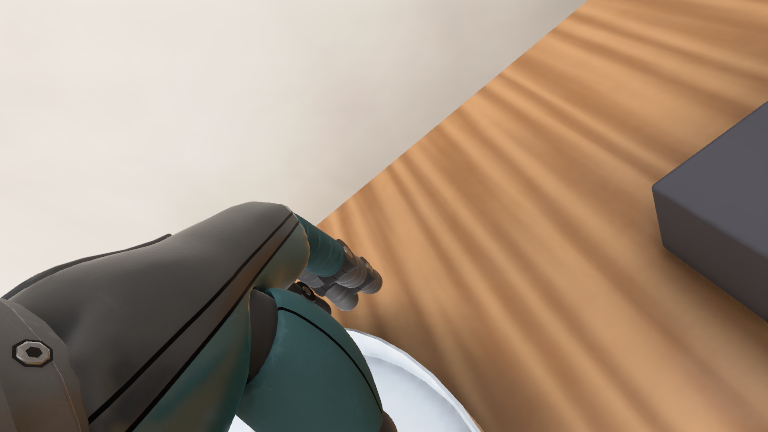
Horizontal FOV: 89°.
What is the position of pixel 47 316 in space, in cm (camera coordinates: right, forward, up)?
(-4.8, 5.6, -1.4)

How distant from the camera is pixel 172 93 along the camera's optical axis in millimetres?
686

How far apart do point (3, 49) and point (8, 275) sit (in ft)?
1.485

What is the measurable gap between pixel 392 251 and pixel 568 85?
0.174 m

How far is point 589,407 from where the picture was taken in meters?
0.169

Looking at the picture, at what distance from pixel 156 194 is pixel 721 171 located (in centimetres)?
86.0

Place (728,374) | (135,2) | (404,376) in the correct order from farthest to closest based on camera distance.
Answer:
(135,2) > (404,376) > (728,374)

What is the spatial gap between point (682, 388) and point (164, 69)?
2.533 ft

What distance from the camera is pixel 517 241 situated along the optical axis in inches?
9.20

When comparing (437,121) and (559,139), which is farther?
(437,121)

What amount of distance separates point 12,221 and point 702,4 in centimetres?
101.8

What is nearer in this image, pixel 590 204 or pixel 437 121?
pixel 590 204

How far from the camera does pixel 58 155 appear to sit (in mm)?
684

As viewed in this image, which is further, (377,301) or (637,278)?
(377,301)

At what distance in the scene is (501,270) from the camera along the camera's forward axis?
22.9 centimetres

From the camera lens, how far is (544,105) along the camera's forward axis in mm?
283

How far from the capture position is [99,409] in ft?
0.162

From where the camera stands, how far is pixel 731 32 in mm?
230

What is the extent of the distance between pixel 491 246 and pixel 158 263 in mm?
203

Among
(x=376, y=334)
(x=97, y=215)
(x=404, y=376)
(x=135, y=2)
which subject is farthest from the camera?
(x=97, y=215)

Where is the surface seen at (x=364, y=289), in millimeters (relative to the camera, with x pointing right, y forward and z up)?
(-10, 204, -38)

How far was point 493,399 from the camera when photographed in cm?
19.2

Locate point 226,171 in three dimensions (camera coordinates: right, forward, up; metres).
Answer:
(-0.322, 0.799, 0.091)
